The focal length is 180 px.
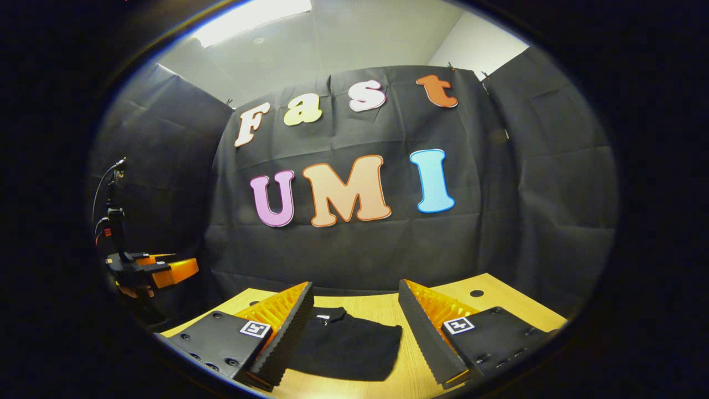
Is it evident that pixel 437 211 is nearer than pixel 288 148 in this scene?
Yes

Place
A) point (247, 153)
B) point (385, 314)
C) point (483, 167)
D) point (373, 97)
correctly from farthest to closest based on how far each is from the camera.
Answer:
point (247, 153) → point (373, 97) → point (483, 167) → point (385, 314)

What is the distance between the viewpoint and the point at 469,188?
64.9 cm

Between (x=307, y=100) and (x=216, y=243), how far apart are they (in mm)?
1101

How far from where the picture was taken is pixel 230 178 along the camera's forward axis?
0.883m

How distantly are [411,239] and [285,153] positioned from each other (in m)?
0.743

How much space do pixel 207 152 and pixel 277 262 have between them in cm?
85.6

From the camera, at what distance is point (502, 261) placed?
0.610 m

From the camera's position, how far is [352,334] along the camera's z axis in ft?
1.277

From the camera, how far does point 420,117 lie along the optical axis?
2.247ft

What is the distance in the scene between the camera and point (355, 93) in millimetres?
751

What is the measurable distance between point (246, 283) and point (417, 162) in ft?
3.797

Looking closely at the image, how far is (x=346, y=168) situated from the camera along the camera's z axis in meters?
0.761

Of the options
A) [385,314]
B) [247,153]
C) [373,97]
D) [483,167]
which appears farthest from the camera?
[247,153]

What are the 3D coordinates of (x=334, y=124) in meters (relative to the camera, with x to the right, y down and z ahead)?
(-0.075, -0.504, 0.774)

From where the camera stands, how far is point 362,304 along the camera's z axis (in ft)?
1.926

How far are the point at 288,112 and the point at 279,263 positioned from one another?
92.5 cm

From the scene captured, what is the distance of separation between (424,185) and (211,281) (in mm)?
1390

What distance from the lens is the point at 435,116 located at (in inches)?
26.31

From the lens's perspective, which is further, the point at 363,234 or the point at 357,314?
the point at 363,234

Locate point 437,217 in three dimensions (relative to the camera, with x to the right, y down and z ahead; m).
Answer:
(0.356, 0.002, 0.686)

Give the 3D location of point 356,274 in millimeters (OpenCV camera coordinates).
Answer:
(29, 289, 771)
